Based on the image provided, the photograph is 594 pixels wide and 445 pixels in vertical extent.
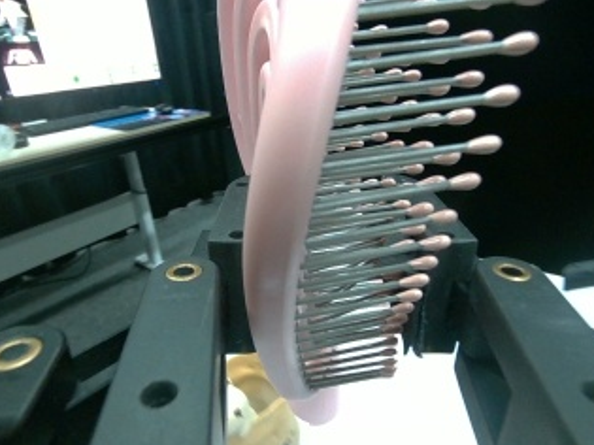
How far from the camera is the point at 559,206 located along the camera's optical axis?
2.237 feet

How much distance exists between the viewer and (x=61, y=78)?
4.865ft

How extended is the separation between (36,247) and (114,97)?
2.264 ft

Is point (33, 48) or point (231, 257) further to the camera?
point (33, 48)

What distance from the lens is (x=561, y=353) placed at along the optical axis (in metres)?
0.056

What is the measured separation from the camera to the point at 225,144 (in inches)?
100.23

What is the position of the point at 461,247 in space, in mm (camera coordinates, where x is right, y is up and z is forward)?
(32, -5, 81)

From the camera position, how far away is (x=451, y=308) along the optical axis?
8.6 centimetres

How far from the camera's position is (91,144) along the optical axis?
110.9cm

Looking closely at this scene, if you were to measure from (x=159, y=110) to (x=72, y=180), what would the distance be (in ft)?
1.972

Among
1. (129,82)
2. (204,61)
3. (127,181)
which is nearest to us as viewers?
(129,82)

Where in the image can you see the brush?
(295, 187)

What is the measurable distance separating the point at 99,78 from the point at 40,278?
1023mm

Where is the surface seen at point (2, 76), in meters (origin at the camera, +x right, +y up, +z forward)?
(-0.978, 0.486, 1.355)

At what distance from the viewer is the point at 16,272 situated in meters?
1.528

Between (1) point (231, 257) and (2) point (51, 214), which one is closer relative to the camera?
(1) point (231, 257)

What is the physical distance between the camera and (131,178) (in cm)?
176.7

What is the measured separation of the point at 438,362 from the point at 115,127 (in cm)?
126.6
